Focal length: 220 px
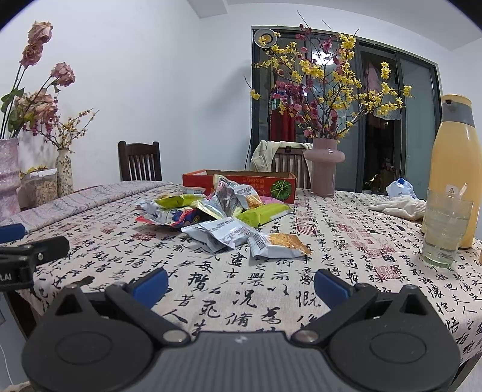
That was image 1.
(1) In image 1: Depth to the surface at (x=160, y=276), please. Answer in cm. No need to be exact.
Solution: 12
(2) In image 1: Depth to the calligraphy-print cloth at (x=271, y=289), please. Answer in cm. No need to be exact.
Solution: 22
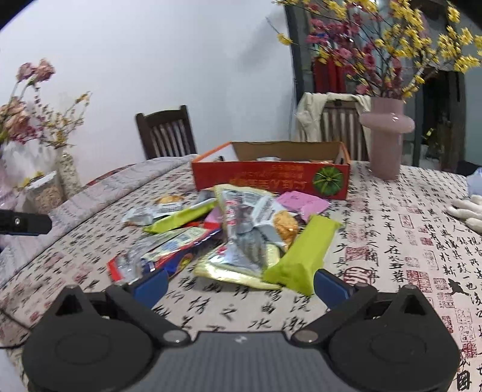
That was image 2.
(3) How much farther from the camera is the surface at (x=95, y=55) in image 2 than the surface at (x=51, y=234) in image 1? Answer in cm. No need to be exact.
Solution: 30
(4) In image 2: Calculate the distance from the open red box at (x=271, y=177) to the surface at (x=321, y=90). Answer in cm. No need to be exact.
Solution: 118
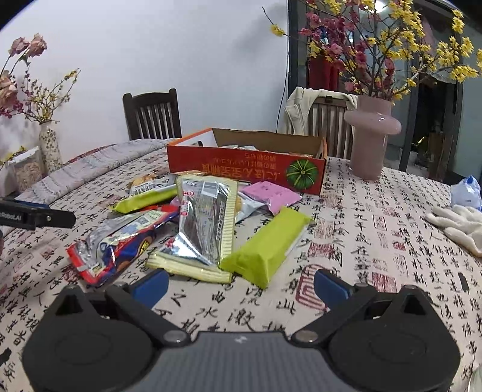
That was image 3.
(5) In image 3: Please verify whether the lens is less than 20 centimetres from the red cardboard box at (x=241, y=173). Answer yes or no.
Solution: no
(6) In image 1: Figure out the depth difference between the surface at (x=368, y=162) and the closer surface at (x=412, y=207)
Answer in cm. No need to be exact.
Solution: 235
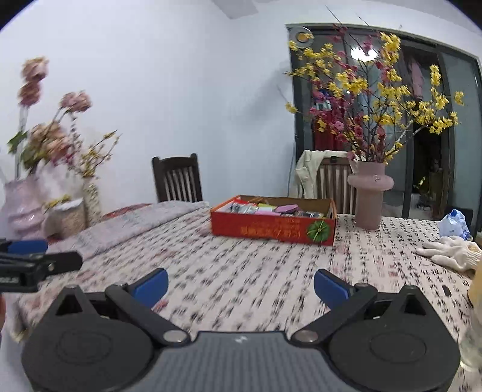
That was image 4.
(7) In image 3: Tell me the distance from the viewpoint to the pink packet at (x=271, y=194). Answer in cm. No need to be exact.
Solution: 35
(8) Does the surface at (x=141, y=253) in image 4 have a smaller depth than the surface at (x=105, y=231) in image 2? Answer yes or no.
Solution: no
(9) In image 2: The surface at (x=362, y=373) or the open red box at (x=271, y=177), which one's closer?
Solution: surface at (x=362, y=373)
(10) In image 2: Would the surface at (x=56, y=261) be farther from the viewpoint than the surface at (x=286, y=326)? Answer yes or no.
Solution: yes
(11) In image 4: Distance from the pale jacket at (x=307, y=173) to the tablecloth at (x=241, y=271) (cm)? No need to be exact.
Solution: 110
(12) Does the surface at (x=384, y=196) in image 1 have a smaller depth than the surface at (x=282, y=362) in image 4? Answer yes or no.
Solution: no
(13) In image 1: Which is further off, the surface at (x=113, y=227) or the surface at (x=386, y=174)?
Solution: surface at (x=386, y=174)
